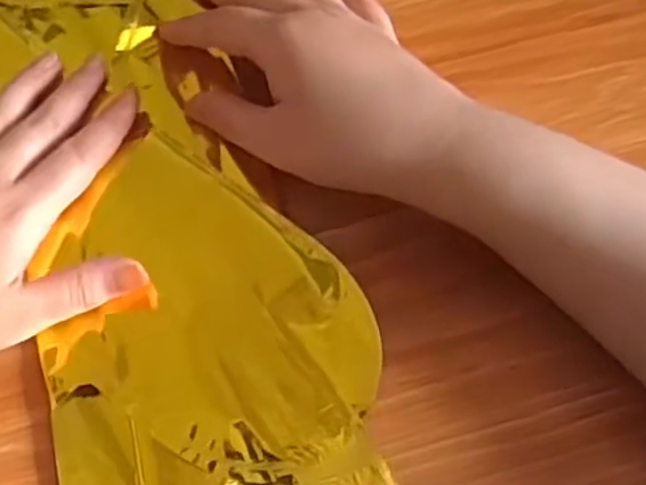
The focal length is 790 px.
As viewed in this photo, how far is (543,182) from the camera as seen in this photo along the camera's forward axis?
1.007 feet

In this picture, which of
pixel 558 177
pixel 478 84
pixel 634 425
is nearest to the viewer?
pixel 558 177

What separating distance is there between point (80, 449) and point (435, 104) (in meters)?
0.20

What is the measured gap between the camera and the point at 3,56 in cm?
37.1

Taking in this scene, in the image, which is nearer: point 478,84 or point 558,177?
point 558,177

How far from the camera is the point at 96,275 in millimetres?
322

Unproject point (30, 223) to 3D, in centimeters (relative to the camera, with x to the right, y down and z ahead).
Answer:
(-12.4, -0.8, 32.0)

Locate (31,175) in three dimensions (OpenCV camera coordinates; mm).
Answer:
(-126, -29, 328)

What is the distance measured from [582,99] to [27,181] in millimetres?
267

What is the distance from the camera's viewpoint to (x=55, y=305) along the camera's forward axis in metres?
0.32

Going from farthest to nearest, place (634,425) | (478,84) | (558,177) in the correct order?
1. (478,84)
2. (634,425)
3. (558,177)

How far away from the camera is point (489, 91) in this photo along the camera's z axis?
0.40 metres

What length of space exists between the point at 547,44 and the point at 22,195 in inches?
10.50

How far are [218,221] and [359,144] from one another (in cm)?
7.4

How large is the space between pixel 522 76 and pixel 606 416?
0.17 m

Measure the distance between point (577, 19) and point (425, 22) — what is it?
77 millimetres

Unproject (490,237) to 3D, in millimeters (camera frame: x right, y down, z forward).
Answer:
(66, -3, 325)

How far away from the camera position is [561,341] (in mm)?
347

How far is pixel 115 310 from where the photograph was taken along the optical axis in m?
0.34

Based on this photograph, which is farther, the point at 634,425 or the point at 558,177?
the point at 634,425

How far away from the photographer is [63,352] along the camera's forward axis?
32.5 cm

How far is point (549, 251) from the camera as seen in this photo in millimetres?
316
